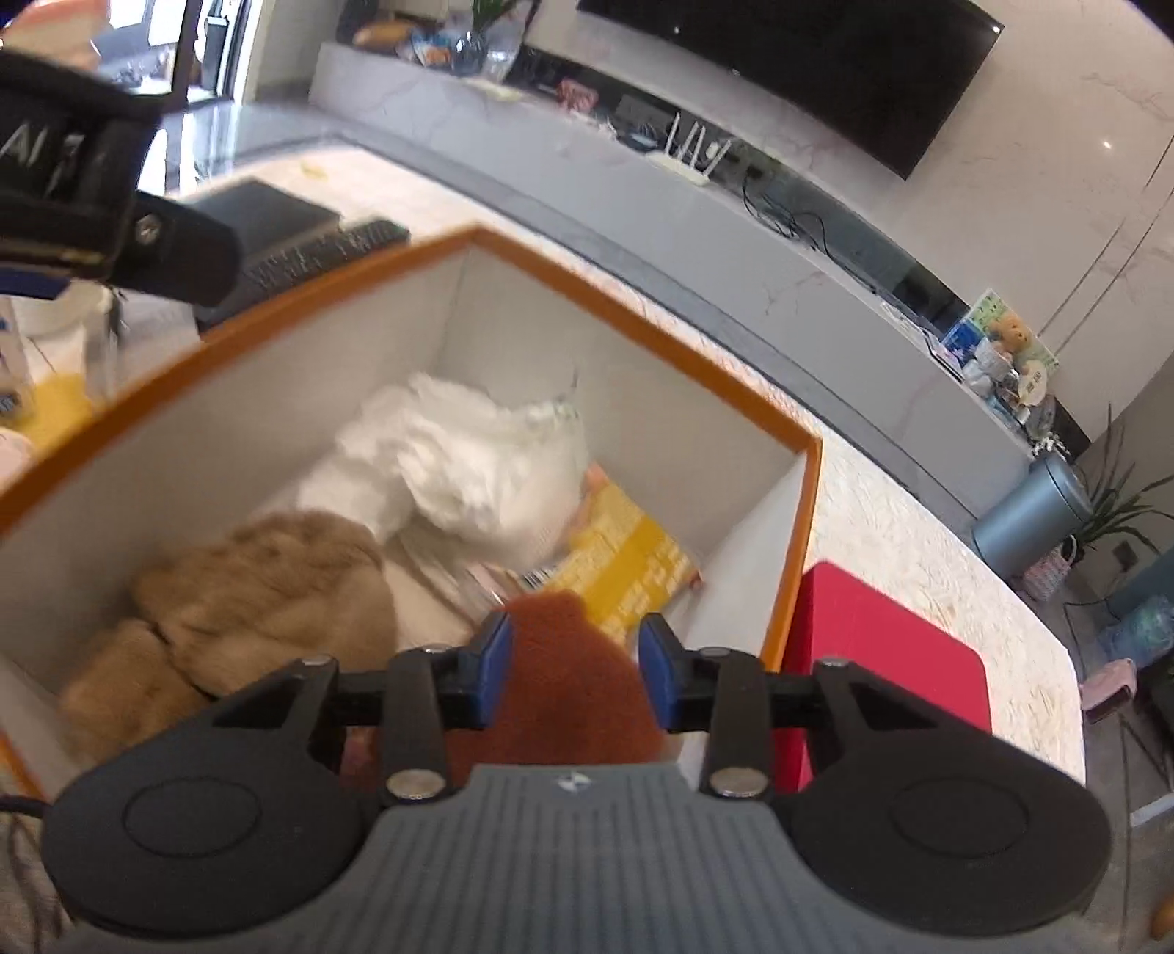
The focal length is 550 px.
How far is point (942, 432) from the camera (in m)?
1.395
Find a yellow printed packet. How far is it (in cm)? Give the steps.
Location: (624, 566)
Opposite edges: (576, 534), (666, 604)
Size in the image = √((666 − 576)² + (604 − 534)²) = 114 px
Real size ≈ 5.4 cm
Distance = focal length × real size / size in the image = 550 × 5.4 / 114 = 26.1 cm
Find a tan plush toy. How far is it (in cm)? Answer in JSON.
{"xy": [257, 588], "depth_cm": 15.6}
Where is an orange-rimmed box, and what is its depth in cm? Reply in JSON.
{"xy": [626, 367], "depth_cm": 26.3}
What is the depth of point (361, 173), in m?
0.485
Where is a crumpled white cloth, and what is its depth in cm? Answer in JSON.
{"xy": [470, 463], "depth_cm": 23.3}
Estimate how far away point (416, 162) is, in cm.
150.1
